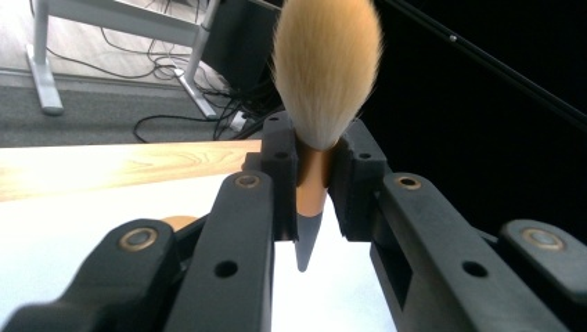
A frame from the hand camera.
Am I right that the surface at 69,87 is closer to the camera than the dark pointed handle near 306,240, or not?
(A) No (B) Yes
A
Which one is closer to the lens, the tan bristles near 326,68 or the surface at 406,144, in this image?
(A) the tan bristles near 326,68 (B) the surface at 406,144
A
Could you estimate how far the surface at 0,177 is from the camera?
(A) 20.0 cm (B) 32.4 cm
B
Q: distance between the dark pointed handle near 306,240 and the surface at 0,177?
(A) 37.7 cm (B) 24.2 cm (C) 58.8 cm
A
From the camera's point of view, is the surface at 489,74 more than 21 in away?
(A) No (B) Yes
B
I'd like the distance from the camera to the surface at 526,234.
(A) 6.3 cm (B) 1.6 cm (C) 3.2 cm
A
